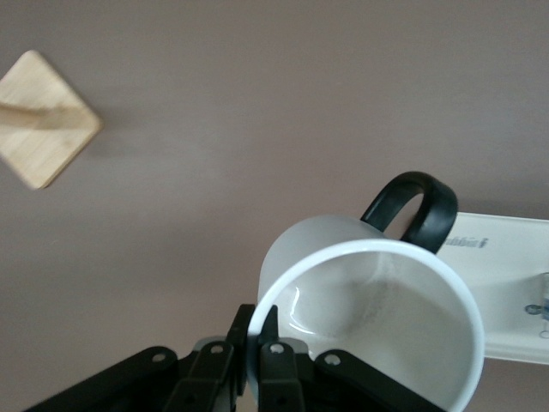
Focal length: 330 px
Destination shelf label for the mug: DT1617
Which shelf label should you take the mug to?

The mug should go to the shelf labelled DT1617.

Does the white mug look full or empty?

It looks empty

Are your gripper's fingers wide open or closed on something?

Closed on the mug's rim

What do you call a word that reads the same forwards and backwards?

A palindrome

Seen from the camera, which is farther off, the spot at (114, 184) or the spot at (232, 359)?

The spot at (114, 184)

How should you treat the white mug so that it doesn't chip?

Grip gently and avoid knocks

